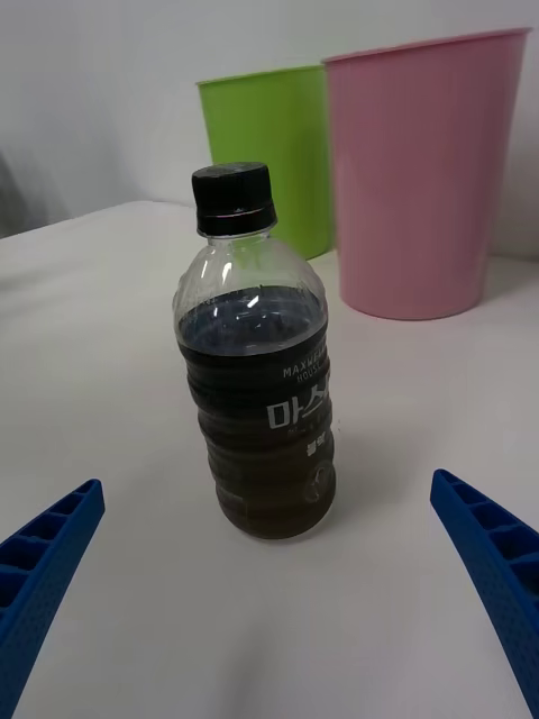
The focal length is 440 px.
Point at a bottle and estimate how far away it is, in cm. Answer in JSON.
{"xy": [249, 328], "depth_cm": 17.1}
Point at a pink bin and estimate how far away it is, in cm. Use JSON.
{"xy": [418, 158], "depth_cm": 34.2}
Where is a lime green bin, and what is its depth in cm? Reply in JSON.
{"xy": [286, 124], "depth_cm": 49.5}
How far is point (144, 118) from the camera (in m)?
0.916
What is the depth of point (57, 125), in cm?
121.4
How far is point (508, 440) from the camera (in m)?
0.275
